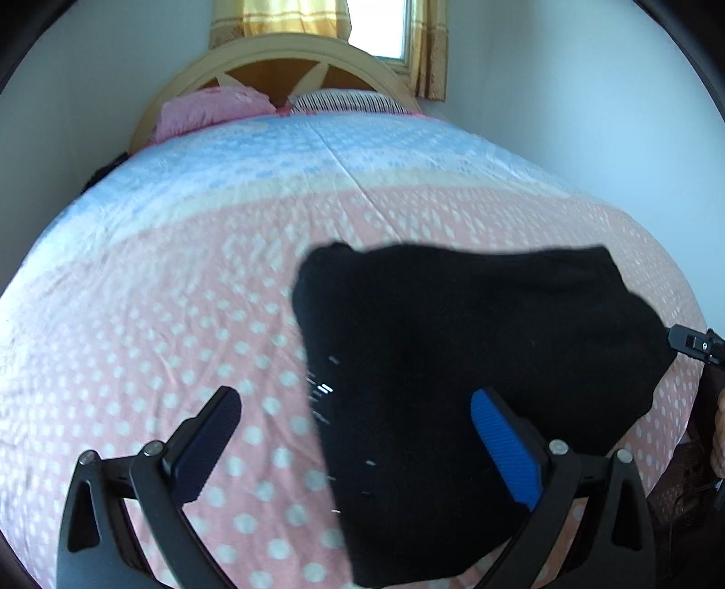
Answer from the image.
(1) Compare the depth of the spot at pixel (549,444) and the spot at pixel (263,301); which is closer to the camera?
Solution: The spot at pixel (549,444)
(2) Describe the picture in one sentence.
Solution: A gripper is in front of a dark piece of cloth on a bed with a polka-dot cover, with pillows and a curtained window in the background.
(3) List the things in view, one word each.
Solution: Bed, cloth, gripper, pillows, headboard, curtains, window, wall
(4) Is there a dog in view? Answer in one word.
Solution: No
